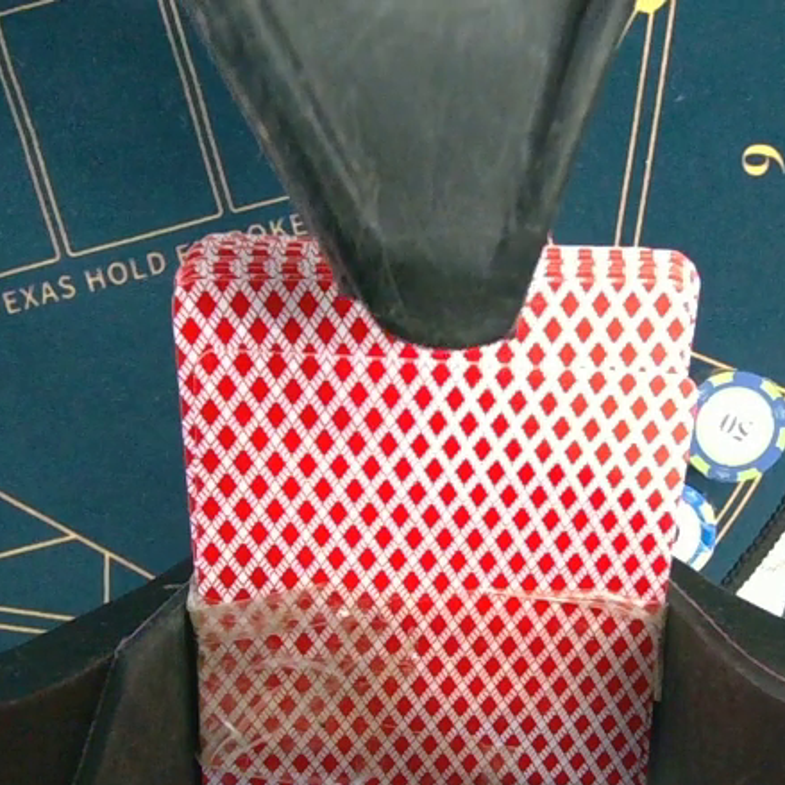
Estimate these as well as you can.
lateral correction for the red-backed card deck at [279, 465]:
Left by 0.8 in
